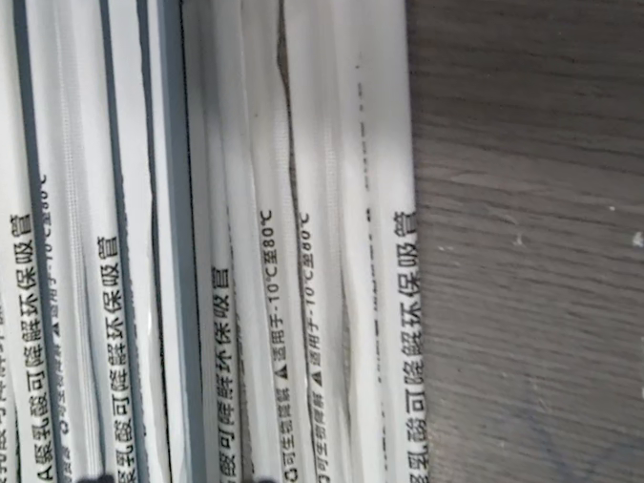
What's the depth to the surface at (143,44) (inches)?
6.4 in, roughly.
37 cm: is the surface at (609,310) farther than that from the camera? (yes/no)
No
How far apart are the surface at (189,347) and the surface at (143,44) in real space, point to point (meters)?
Roughly 0.081 m in a straight line.
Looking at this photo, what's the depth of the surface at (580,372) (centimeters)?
Estimated at 18.7 cm.
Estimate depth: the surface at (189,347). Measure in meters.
About 0.185 m from the camera.
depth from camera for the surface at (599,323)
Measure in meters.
0.183 m, roughly.
